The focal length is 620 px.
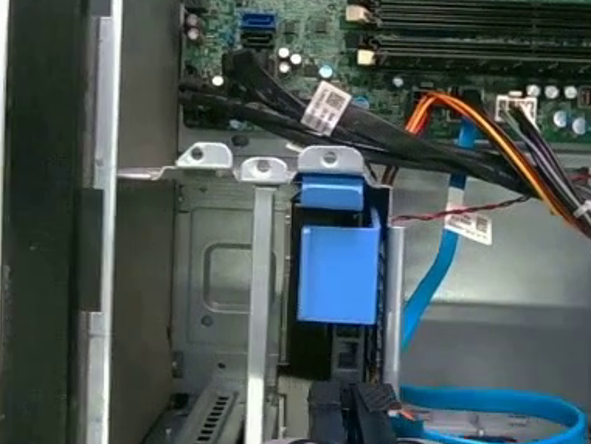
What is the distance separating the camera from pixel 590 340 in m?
0.322

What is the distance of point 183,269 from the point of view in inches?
12.91

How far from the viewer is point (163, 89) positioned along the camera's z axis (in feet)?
0.891

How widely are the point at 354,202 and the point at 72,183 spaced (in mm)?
72

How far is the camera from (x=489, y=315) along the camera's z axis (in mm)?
324

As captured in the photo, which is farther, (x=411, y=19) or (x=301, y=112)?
(x=411, y=19)

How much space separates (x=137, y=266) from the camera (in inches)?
9.99

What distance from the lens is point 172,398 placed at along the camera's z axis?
1.080 feet

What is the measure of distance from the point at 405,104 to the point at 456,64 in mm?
31

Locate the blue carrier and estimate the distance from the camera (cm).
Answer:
(338, 270), 16.7 cm

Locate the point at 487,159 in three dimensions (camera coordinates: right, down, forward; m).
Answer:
(0.081, -0.026, 0.255)

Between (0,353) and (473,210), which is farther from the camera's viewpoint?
(473,210)

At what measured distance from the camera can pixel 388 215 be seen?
0.583ft

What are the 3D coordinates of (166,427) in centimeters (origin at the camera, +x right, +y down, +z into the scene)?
(-6.0, 9.6, 29.9)

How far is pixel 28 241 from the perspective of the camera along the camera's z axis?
0.155m

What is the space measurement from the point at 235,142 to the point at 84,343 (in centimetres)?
16.9

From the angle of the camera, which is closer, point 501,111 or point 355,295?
point 355,295

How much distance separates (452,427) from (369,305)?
157 millimetres
